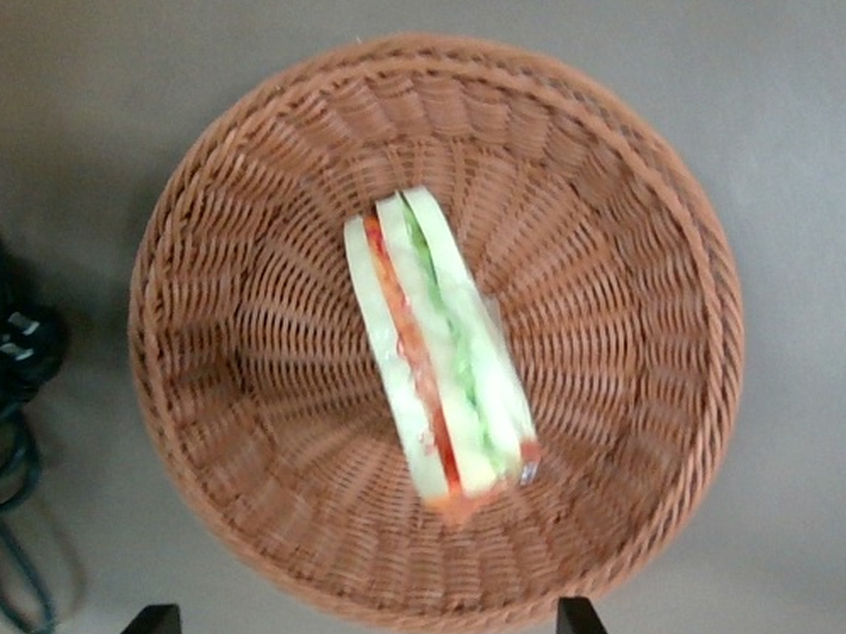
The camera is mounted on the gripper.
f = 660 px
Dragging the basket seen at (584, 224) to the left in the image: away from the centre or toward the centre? toward the centre
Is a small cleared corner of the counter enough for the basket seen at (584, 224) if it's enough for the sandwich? no
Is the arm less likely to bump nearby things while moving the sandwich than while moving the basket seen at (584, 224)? yes
